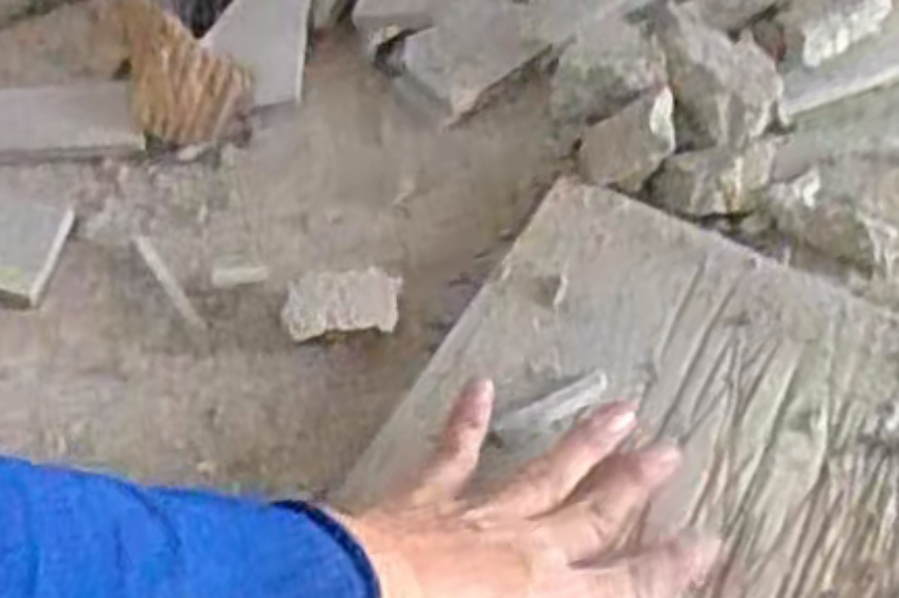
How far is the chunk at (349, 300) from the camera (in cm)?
61.6
